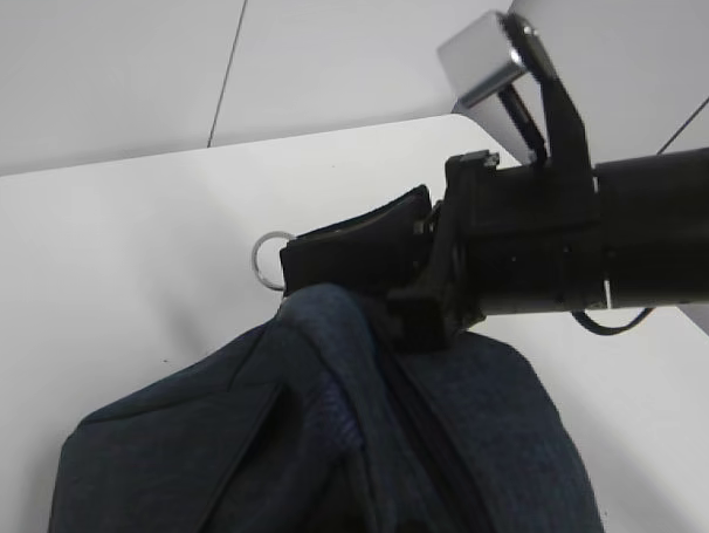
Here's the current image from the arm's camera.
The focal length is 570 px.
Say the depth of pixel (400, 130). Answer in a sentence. From the viewpoint of this photo, pixel (400, 130) is 25.8 inches away.
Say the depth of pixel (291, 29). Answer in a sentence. From the viewpoint of this photo, pixel (291, 29) is 17.6 inches away.
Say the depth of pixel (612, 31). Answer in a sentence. From the viewpoint of this photo, pixel (612, 31) is 23.7 inches away.
